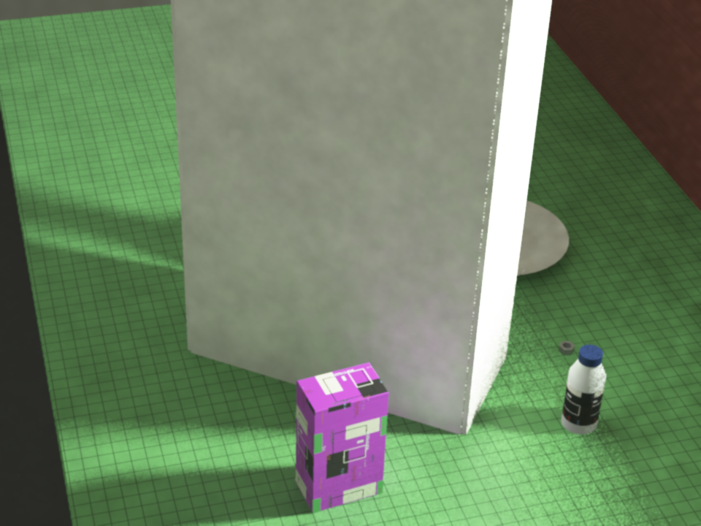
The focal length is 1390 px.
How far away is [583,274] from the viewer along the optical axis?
2106mm

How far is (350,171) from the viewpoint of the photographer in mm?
1650

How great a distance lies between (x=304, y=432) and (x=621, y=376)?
1.656 ft

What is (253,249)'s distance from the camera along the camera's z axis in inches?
70.05

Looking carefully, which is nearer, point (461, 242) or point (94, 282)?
point (461, 242)

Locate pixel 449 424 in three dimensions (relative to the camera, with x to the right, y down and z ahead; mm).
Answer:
(129, 209, 1811)

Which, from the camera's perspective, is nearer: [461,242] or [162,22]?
[461,242]

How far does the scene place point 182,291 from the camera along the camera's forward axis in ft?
6.695

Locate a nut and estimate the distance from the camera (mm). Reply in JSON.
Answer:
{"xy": [567, 348], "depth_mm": 1963}

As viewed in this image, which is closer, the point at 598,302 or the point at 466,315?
the point at 466,315

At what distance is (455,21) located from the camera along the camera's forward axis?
4.878 ft

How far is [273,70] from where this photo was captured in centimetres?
161.5

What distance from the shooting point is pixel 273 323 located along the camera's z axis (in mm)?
1837

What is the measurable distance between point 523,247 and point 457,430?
1.429 ft

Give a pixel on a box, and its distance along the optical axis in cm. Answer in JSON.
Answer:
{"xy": [340, 436], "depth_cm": 163.6}

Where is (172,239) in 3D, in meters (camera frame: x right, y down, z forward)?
(-0.274, -0.035, 2.145)

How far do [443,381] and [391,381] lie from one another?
7.5 centimetres

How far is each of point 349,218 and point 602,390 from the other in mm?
403

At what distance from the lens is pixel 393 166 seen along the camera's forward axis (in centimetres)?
162.2
